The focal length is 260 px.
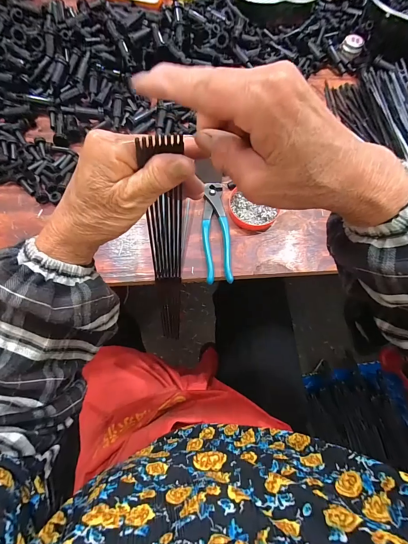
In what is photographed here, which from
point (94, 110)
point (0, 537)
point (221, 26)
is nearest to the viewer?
point (0, 537)

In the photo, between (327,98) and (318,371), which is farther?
(318,371)

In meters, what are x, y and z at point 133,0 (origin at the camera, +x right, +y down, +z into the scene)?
(-0.161, -0.616, 0.600)

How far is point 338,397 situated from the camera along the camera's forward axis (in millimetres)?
968

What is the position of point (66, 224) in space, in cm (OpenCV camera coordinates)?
(-10.3, -3.6, 19.7)

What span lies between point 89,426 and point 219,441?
1.032 feet

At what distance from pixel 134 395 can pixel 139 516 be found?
1.160ft

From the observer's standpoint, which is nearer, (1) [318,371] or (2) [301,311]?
(1) [318,371]

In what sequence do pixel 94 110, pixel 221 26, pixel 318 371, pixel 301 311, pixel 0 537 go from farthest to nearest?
pixel 301 311 → pixel 318 371 → pixel 221 26 → pixel 94 110 → pixel 0 537

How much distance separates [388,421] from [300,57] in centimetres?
108.2

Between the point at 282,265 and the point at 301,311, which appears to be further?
the point at 301,311

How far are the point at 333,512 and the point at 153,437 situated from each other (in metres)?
0.25

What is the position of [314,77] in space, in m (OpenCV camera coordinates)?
(0.226, -0.397, 0.539)

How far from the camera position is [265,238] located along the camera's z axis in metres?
0.41

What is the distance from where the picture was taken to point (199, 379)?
603 millimetres

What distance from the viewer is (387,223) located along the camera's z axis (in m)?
0.17

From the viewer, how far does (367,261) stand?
0.591ft

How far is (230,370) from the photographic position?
20.78 inches

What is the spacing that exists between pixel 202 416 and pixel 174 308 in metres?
0.79

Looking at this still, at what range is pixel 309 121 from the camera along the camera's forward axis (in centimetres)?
13.7

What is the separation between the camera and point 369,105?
490 mm

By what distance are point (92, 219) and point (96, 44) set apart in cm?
51.4

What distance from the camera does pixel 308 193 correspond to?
0.513 feet
